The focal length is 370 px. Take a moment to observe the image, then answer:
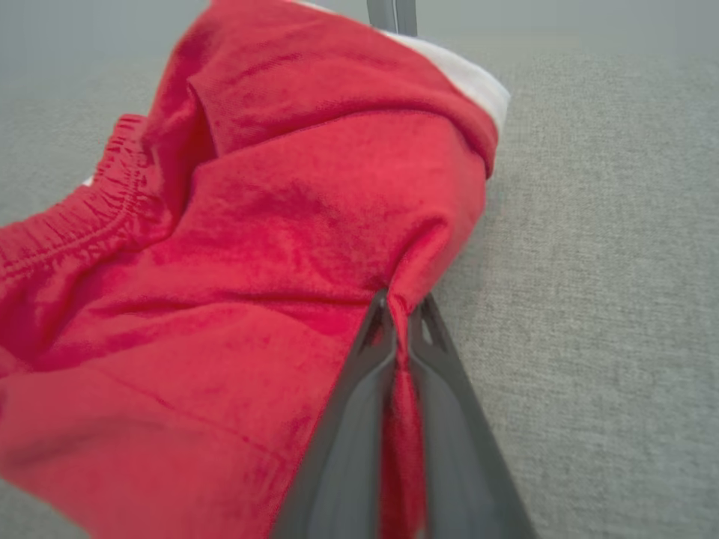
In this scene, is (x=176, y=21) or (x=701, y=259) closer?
(x=701, y=259)

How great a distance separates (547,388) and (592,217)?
7.5 cm

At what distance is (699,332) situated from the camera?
107mm

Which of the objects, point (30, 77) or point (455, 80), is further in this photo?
point (30, 77)

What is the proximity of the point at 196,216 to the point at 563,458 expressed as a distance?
5.56 inches

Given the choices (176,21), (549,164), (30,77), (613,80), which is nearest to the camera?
(549,164)

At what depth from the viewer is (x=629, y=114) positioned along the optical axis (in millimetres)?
176

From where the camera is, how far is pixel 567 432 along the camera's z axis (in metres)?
0.100

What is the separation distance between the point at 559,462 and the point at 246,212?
12.1 cm

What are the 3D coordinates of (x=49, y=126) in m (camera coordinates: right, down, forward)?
(-0.227, -0.106, 0.279)

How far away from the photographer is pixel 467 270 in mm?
136

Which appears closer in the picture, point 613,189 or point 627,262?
point 627,262

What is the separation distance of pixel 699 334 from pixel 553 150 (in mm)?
99

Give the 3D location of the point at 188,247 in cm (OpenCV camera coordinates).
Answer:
(-6.3, -0.8, 14.2)

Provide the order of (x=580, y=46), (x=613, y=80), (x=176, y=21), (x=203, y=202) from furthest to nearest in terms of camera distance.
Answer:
(x=176, y=21) → (x=580, y=46) → (x=613, y=80) → (x=203, y=202)

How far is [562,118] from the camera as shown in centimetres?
18.2

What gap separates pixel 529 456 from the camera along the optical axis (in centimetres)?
9.9

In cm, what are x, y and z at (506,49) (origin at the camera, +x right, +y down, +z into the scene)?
(10.2, -15.3, 24.5)

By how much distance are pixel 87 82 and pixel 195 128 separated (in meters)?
0.286

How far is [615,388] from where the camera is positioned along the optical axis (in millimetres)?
104

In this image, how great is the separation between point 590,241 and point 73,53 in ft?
3.362

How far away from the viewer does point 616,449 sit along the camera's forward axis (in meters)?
0.095

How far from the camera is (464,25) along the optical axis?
0.532 meters
